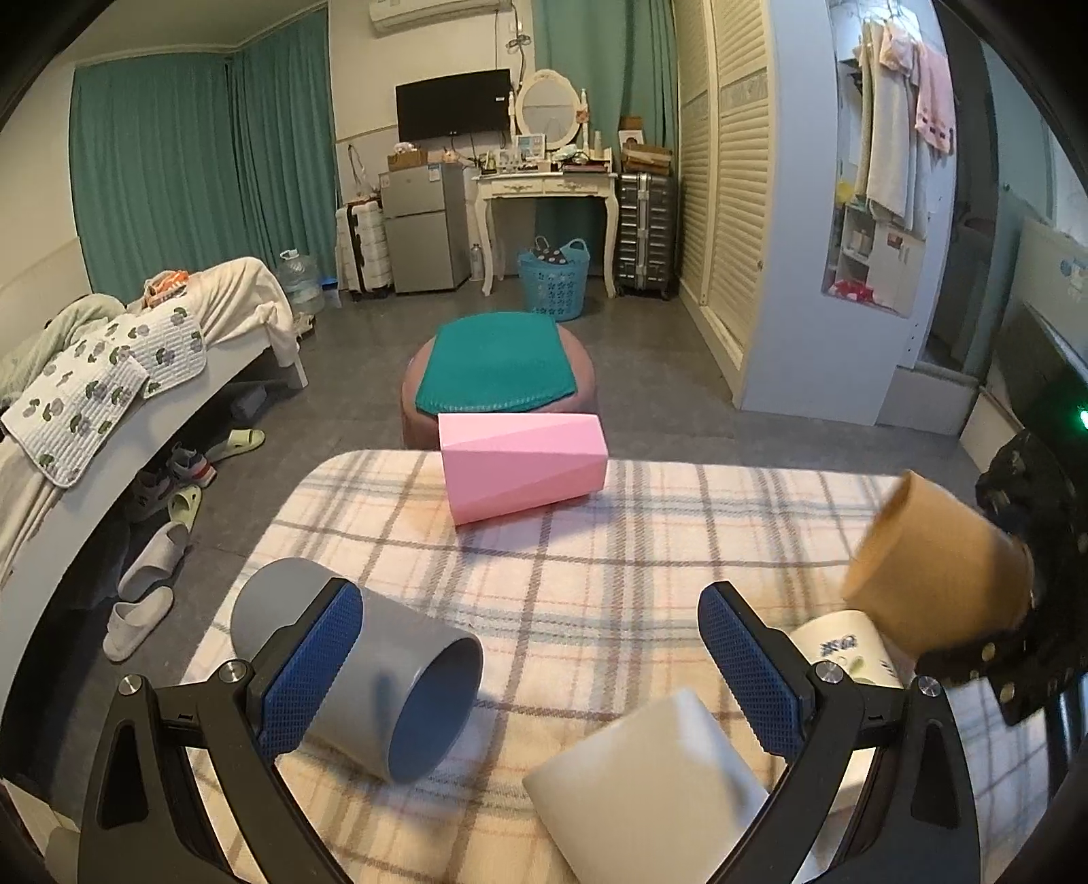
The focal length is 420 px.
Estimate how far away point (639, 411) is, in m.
1.29
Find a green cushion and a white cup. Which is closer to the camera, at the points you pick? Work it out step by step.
Green cushion: at (489, 360), depth ≈ 53.7 cm
White cup: at (844, 636), depth ≈ 12.6 cm
Depths: 12.6 < 53.7
Answer: white cup
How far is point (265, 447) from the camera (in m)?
1.24
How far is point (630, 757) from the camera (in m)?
0.10
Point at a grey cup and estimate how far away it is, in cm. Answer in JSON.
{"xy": [398, 704], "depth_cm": 11.2}
